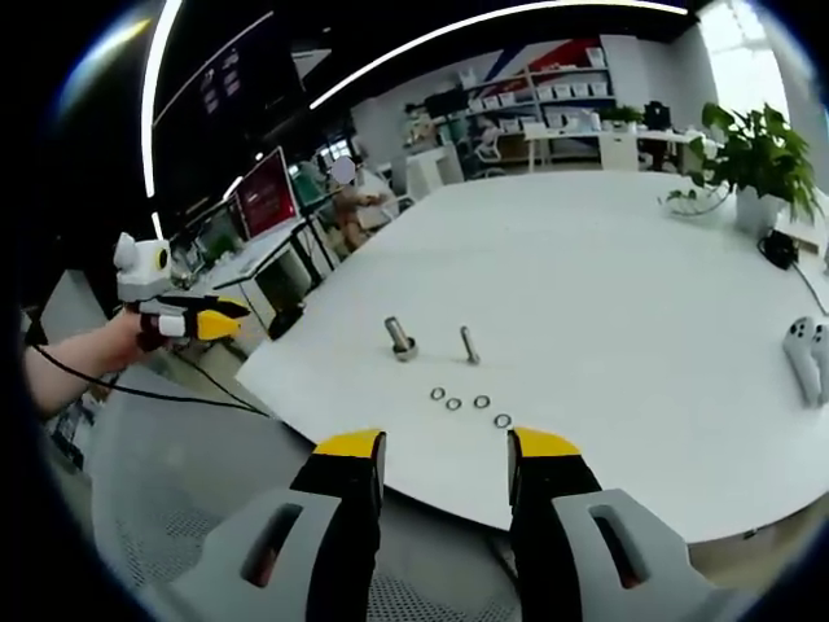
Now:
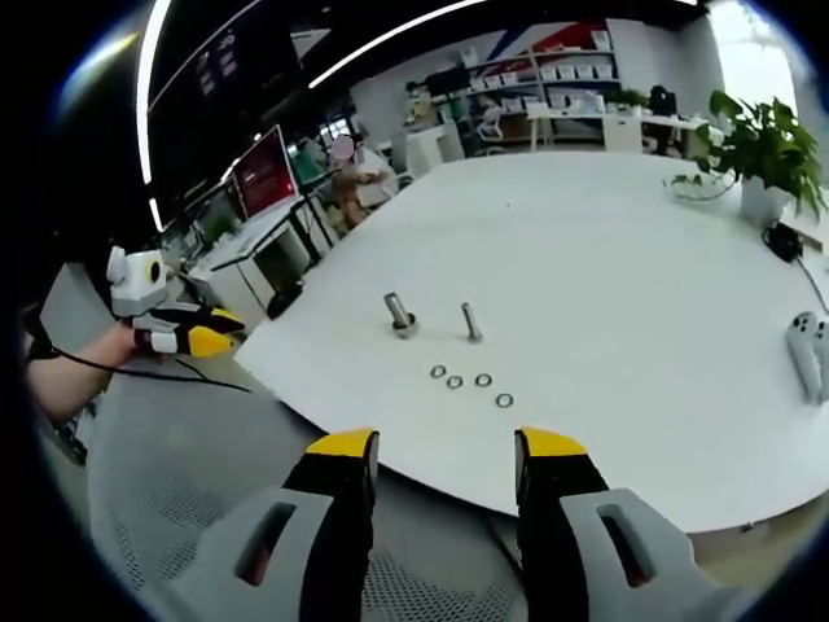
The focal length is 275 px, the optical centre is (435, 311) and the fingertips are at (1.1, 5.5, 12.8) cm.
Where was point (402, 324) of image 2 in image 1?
[402, 348]
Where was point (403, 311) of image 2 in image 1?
[403, 335]
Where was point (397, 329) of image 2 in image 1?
[396, 353]
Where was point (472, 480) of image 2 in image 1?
[473, 498]
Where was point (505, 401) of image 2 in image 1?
[503, 422]
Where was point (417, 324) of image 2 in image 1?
[417, 348]
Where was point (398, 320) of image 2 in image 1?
[398, 344]
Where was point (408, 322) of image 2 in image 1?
[408, 345]
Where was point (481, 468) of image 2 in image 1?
[480, 487]
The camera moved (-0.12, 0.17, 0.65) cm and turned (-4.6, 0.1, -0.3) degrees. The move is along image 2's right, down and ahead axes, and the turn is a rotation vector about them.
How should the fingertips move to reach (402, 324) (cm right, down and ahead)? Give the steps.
In image 1: (402, 348)
Lens distortion: small
Without the rotation = (402, 348) rotated by (4.6, -0.1, 0.3) degrees = (402, 326)
Shift in y = 326 - 324 = 2 px, too small to triangulate
Depth by eye ≈ 38.2 cm
Right of the camera = (x - centre x) * depth / focal length = (402 - 435) * 38.2 / 275 = -4.6 cm
Down from the camera = (y - centre y) * depth / focal length = (324 - 311) * 38.2 / 275 = 1.8 cm
Offset = (right, down, depth) - fingertips = (-4.6, 1.8, 38.2) - (1.1, 5.5, 12.8) = (-5.7, -3.7, 25.4) cm
Would the fingertips close on that exact spot? no
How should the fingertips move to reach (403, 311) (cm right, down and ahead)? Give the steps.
In image 1: (403, 335)
Lens distortion: small
Without the rotation = (403, 335) rotated by (4.6, -0.1, 0.3) degrees = (403, 313)
Shift in y = 313 - 311 = 2 px, too small to triangulate
Depth by eye ≈ 37.5 cm
Right of the camera = (x - centre x) * depth / focal length = (403 - 435) * 37.5 / 275 = -4.4 cm
Down from the camera = (y - centre y) * depth / focal length = (311 - 311) * 37.5 / 275 = 0.0 cm
Offset = (right, down, depth) - fingertips = (-4.4, 0.0, 37.5) - (1.1, 5.5, 12.8) = (-5.5, -5.5, 24.7) cm
Would the fingertips close on that exact spot? no
